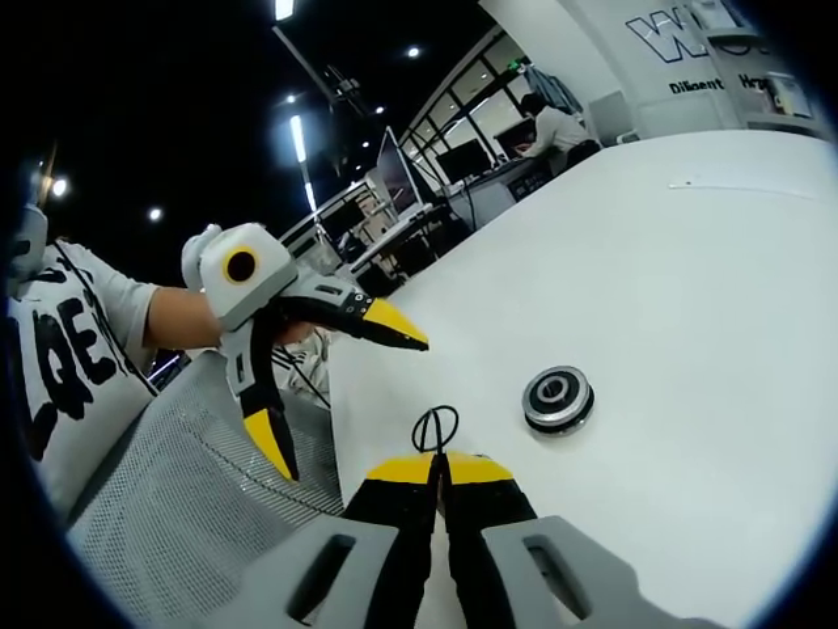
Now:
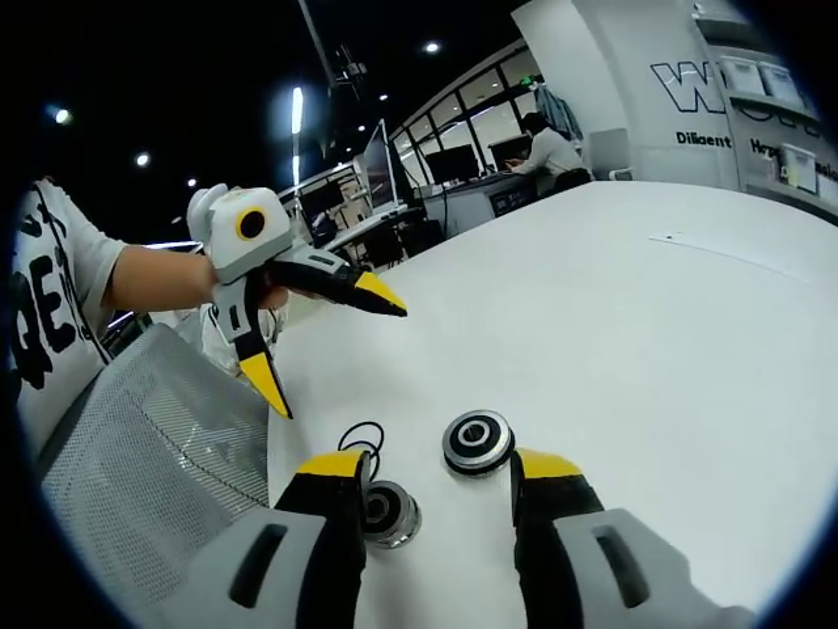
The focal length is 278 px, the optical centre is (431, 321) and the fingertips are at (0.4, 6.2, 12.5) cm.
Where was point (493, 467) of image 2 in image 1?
[576, 419]
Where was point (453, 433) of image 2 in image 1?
[532, 392]
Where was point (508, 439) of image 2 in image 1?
[587, 391]
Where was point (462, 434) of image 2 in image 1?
[541, 391]
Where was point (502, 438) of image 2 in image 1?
[581, 390]
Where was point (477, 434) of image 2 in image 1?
[556, 389]
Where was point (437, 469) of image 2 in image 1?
[520, 435]
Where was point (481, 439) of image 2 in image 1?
[560, 394]
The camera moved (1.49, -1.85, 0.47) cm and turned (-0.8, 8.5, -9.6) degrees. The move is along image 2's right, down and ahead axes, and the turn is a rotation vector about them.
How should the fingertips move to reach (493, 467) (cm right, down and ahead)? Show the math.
Match in image 1: (576, 419)
Lens distortion: large, but it mostly cancels out here
Corrected for the turn = (576, 419) rotated by (0.8, -8.5, 9.6) degrees = (510, 427)
Parallax in y = 427 − 467 = -40 px
Pixels from centre = 427 − 321 = 106 px
Depth = (focal length × move down − pixels from centre × move ahead) / parallax = (278 × (-1.85) − 106 × 0.47) / (-40) = (-514.3 − 49.82) / (-40) = -564.12 / (-40) = 14.1 cm
Right of the camera ≈ 3.6 cm
Down from the camera ≈ 8.4 cm
Offset = (right, down, depth) − fingertips = (3.6, 8.4, 14.1) − (0.4, 6.2, 12.5) = (3.2, 2.2, 1.6) cm
Between the fingers? no
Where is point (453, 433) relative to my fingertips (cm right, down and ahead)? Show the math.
Match in image 1: (532, 392)
Lens distortion: small
Corrected for the turn = (532, 392) rotated by (0.8, -8.5, 9.6) degrees = (475, 397)
Parallax in y = 397 − 433 = -36 px
Pixels from centre = 397 − 321 = 76 px
Depth = (focal length × move down − pixels from centre × move ahead) / parallax = (278 × (-1.85) − 76 × 0.47) / (-36) = (-514.3 − 35.72) / (-36) = -550.02 / (-36) = 15.3 cm
Right of the camera ≈ 1.3 cm
Down from the camera ≈ 6.5 cm
Offset = (right, down, depth) − fingertips = (1.3, 6.5, 15.3) − (0.4, 6.2, 12.5) = (0.9, 0.3, 2.8) cm
Between the fingers? no
